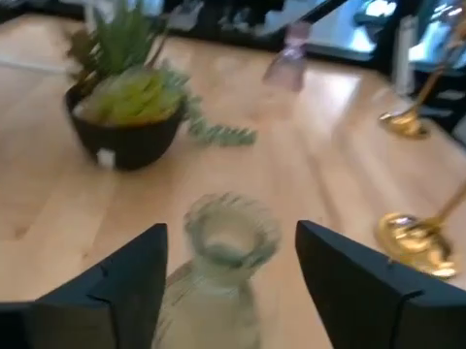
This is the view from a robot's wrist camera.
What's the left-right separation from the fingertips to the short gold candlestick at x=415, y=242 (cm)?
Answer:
right 16.1 centimeters
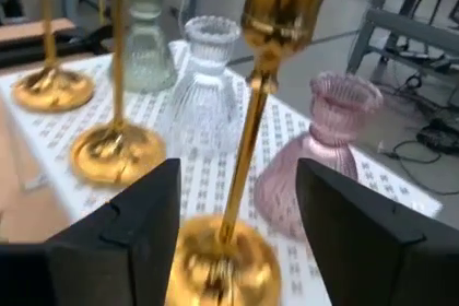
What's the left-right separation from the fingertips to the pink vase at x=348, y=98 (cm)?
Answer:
right 7.0 centimeters
